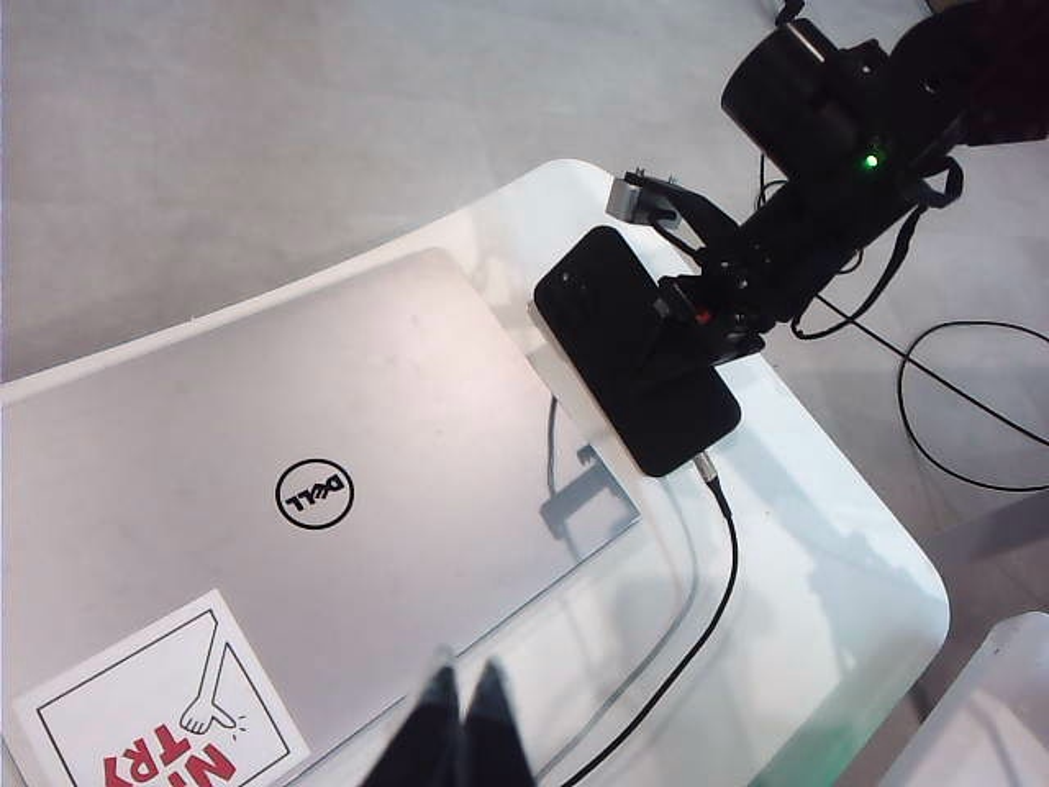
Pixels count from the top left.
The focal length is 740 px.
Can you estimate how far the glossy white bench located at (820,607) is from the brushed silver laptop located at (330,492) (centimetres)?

Between the brushed silver laptop located at (330,492) and the glossy white bench located at (820,607), the distance is 32.9 cm.

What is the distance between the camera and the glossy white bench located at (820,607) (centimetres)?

Measured from the camera, the glossy white bench located at (820,607) is 50.1 cm away.

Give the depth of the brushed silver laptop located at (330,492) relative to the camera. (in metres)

From the viewpoint of this photo, the brushed silver laptop located at (330,492) is 0.405 m away.

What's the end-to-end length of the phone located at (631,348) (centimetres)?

Physically, the phone located at (631,348) is about 16.4 cm in length.

